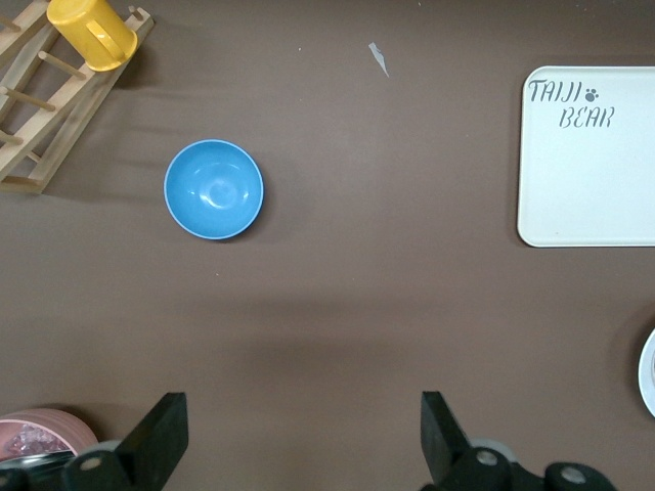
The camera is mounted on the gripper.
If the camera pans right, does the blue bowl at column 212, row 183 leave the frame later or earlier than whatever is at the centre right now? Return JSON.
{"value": "earlier"}
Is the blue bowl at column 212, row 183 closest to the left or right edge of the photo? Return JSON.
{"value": "left"}
